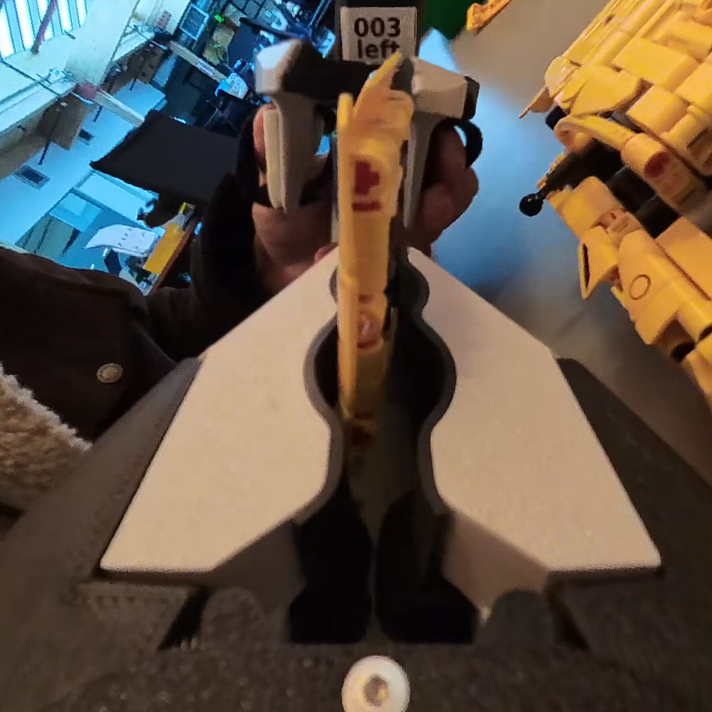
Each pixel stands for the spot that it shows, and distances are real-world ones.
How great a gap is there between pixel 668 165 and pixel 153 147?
4.469 feet

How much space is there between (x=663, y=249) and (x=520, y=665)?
0.10 metres

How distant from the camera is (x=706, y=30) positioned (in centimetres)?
10.9

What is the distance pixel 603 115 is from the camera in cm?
13.1

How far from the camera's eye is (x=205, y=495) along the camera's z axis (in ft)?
0.25

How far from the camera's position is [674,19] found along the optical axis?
4.70 inches

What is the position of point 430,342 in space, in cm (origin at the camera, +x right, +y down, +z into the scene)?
(1.4, -0.3, 10.0)

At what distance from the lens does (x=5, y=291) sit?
0.35m

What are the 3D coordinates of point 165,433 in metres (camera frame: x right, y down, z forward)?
(-0.027, 0.011, 0.084)

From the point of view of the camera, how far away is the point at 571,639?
0.201 feet

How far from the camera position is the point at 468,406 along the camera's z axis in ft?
0.28

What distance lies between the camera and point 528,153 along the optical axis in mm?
293

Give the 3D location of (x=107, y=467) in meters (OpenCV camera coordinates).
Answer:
(-0.033, 0.015, 0.080)

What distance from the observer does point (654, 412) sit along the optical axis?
0.16 meters
